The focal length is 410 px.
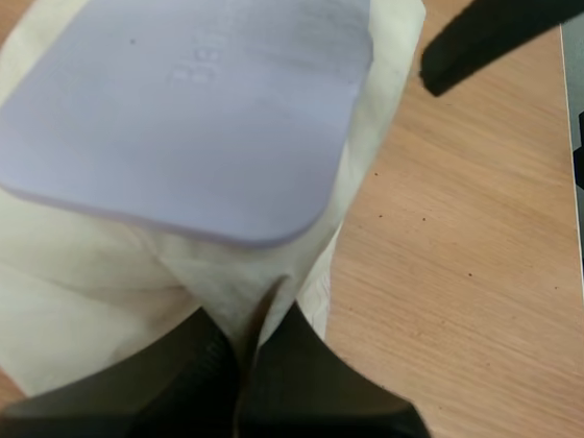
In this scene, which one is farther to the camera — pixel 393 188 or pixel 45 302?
pixel 393 188

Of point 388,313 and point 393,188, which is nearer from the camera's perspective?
point 388,313

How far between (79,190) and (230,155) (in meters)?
0.03

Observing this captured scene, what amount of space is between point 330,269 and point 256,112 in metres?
0.09

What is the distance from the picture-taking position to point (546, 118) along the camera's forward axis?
27.6 cm

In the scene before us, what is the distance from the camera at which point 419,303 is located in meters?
0.18

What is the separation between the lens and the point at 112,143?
90 millimetres

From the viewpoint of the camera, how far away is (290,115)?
0.10 metres

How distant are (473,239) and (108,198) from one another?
0.18 metres

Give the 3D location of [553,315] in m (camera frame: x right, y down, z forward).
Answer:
(0.130, 0.048, 0.197)

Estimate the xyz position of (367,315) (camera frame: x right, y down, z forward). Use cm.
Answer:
(3.1, 4.0, 16.6)

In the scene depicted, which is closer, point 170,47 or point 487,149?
point 170,47

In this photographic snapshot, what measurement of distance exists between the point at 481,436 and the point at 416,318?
0.166ft

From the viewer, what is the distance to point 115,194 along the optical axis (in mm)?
86

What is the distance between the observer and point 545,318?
195 mm

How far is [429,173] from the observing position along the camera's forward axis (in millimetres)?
214

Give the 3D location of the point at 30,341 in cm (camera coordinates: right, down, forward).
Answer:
(-8.1, 3.8, 12.5)

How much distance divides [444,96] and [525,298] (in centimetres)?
12.8

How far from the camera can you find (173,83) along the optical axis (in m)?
0.10

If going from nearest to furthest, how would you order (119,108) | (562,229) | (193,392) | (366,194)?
1. (193,392)
2. (119,108)
3. (366,194)
4. (562,229)

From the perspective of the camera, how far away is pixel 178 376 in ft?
0.23

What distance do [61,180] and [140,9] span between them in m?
0.06

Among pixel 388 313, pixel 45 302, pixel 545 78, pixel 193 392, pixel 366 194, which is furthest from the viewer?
pixel 545 78
